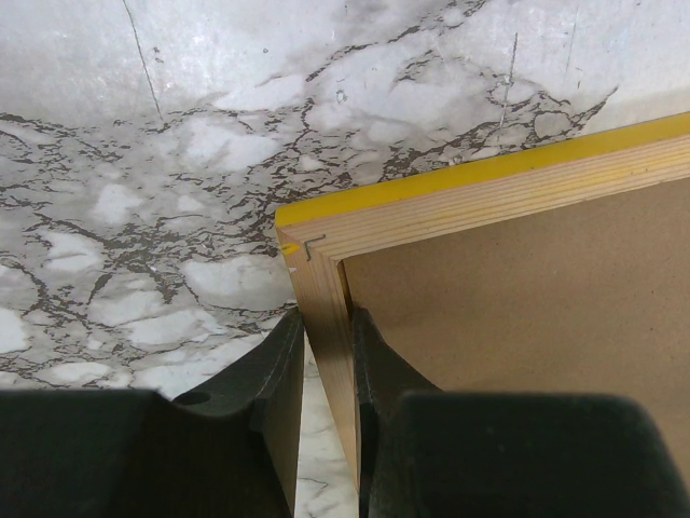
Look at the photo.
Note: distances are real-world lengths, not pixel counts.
Measure how far the spot at pixel <288, 325> and the spot at pixel <259, 499> are from each other. 0.057 m
Are the camera and the spot at pixel <638, 278> separated by more than 0.29 m? no
I'd like the distance from the camera to the spot at pixel <229, 217>. 0.141 m
Where along the depth axis is the spot at pixel <288, 325>, counting from the camera? 0.123 m
Is the spot at pixel <565, 368> nearer the camera than the spot at pixel <455, 222>, or is it the reverse? the spot at pixel <455, 222>
What's the range from the camera to the spot at pixel <259, 499>? 0.070 m
